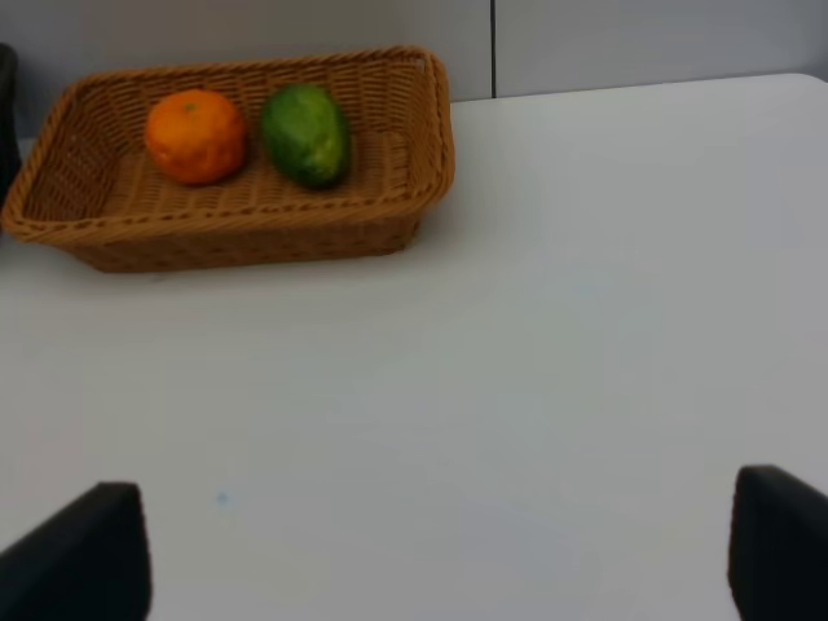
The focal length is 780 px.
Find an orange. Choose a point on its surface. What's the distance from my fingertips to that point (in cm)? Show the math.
Where the fingertips would meet: pixel (441, 515), depth ~ 12.0 cm
Orange: pixel (197, 132), depth ~ 57.0 cm
Ahead = object depth - fingertip depth = 57.0 - 12.0 = 45.0 cm
Right of the fingertips ~ -16.0 cm
Down from the fingertips ~ -16.4 cm
Total distance = sqrt(ahead**2 + right**2 + down**2) = sqrt(45.0**2 + (-16.0)**2 + (-16.4)**2) = 50.5 cm
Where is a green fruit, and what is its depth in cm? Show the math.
Position in the image: (305, 130)
Edge pixels: (305, 84), (305, 186)
Size in the image = 186 - 84 = 102 px
Physical size ~ 7.6 cm
Depth = focal length * physical size / size in the image = 780 * 7.6 / 102 = 58.1 cm
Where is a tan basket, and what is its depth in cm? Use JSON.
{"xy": [91, 197], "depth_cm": 58.7}
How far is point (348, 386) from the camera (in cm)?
46.1
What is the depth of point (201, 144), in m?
0.571
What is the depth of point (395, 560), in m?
0.380
